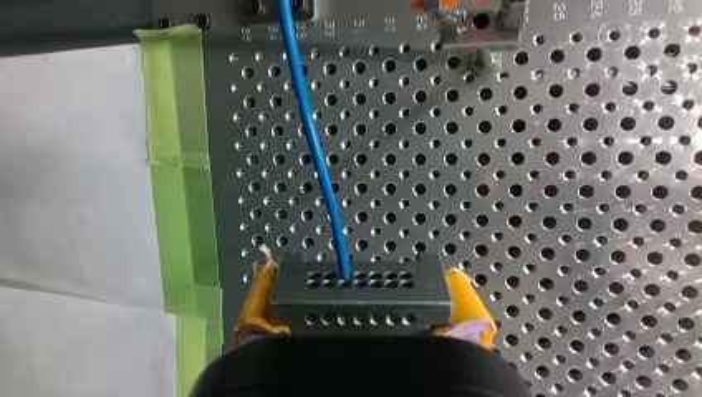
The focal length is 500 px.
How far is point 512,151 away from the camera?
1.019 feet

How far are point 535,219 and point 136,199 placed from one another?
294 millimetres

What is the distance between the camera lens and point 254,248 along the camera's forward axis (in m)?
0.370

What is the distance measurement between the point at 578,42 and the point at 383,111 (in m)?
0.122

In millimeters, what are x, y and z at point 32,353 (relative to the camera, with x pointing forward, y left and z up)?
(458, 294, -129)

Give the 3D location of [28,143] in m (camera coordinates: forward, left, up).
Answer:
(0.410, 0.266, 0.057)

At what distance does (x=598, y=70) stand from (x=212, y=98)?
252 mm

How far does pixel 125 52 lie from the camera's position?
14.60 inches

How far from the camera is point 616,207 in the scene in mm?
301

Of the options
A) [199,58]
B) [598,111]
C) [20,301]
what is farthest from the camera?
[20,301]

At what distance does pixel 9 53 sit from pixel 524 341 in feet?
1.478

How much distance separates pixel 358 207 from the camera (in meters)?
0.343

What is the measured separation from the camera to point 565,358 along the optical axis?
1.064 feet

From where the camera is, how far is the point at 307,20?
32.6 cm

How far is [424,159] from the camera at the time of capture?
1.095 feet

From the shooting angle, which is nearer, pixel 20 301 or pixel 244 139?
pixel 244 139

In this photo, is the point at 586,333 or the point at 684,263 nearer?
the point at 684,263

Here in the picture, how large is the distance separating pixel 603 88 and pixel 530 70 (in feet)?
0.139

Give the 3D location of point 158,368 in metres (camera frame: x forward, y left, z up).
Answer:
(0.416, 0.162, -0.129)

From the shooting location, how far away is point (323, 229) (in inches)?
14.00

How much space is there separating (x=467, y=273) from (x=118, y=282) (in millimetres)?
280

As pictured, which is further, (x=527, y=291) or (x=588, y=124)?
(x=527, y=291)

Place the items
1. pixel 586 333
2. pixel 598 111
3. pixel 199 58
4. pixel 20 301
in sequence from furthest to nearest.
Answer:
pixel 20 301
pixel 199 58
pixel 586 333
pixel 598 111
